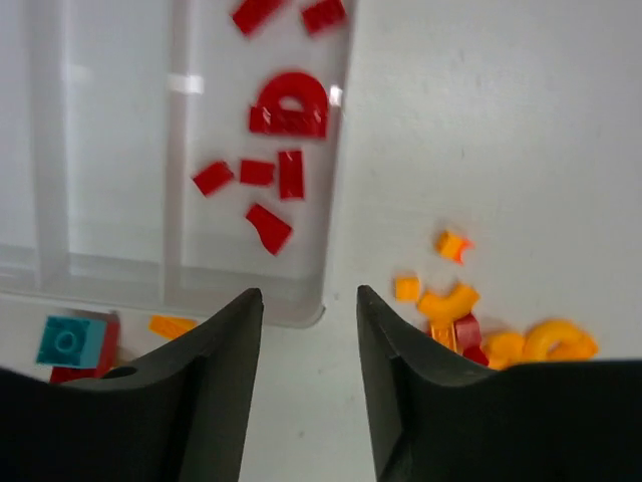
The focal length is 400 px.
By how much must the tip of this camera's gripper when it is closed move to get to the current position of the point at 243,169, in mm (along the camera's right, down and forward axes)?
(-45, -66, 100)

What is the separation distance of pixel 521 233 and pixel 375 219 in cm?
10.1

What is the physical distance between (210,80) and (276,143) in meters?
0.056

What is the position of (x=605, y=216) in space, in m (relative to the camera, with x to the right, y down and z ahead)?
(0.192, -0.019, 0.266)

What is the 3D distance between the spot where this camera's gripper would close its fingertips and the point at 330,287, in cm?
13.8

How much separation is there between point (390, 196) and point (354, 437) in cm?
19.5

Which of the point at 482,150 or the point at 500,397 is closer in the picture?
the point at 500,397

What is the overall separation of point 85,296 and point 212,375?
0.705 ft

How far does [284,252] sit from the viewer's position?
275 millimetres

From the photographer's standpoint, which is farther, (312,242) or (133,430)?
(312,242)

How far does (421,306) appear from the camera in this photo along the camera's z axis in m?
0.280

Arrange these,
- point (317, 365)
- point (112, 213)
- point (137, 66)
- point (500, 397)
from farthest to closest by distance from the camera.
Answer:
point (317, 365), point (112, 213), point (137, 66), point (500, 397)

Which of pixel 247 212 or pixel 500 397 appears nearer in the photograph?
pixel 500 397

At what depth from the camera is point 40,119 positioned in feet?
0.838

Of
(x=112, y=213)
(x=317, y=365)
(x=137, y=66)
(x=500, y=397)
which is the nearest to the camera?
(x=500, y=397)

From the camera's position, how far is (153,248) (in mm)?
276

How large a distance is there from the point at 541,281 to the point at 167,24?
0.984 feet

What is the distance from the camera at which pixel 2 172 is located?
0.264 meters

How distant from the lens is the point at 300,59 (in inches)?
9.60

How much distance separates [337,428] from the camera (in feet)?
1.036

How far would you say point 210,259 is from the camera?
278mm

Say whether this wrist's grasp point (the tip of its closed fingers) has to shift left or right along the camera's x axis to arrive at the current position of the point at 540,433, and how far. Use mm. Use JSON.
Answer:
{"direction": "right", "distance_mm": 22}

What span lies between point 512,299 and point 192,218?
23.3cm

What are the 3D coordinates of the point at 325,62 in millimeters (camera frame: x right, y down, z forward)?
(2, -112, 244)

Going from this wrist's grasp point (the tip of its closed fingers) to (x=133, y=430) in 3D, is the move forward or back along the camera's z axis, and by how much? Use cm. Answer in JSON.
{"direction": "back", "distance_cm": 9.7}

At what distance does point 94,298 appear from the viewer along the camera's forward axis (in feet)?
0.821

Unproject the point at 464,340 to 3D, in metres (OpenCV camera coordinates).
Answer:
(0.100, 0.068, 0.278)
